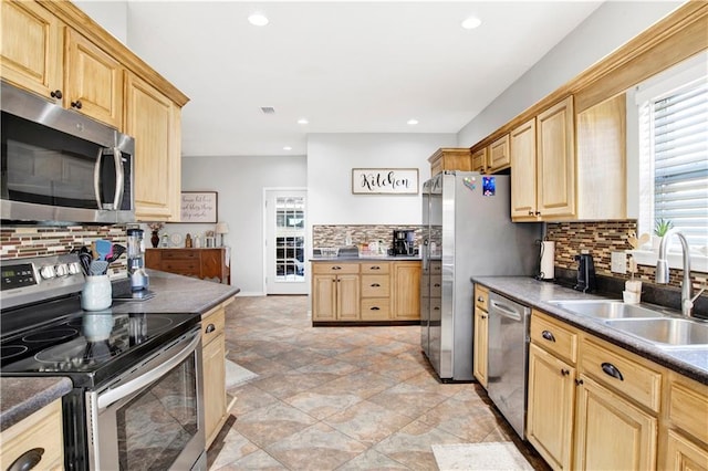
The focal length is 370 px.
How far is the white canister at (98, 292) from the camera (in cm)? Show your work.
Endpoints: (96, 275), (96, 311)
True size ≈ 17.3 cm
Size in pixels = 311 - 275 = 36 px
Depth = focal length · true size / size in pixels = 370 · 17.3 / 36 = 177.8 cm
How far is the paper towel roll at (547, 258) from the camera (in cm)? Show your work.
Endpoints: (548, 241), (547, 279)
True size ≈ 30.3 cm
Size in pixels = √((548 - 547)² + (279 - 241)²) = 38 px
Depth = focal length · true size / size in pixels = 370 · 30.3 / 38 = 295.0 cm
